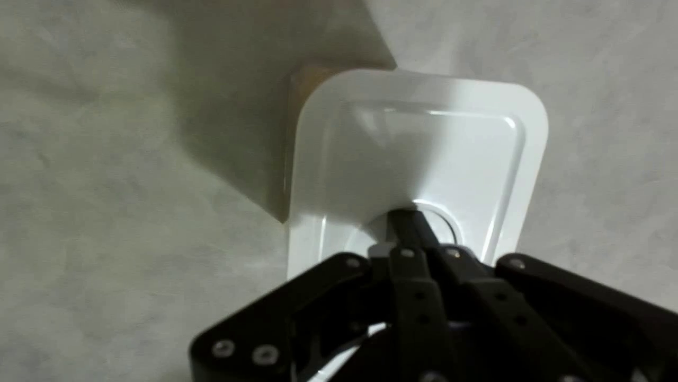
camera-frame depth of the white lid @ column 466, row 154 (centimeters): 16.4
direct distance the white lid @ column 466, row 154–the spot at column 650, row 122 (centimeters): 31.0
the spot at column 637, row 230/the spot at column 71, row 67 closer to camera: spot at column 71, row 67
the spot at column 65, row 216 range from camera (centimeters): 30.9
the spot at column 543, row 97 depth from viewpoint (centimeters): 33.3
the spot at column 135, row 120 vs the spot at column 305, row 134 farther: spot at column 135, row 120
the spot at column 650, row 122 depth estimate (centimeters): 36.1
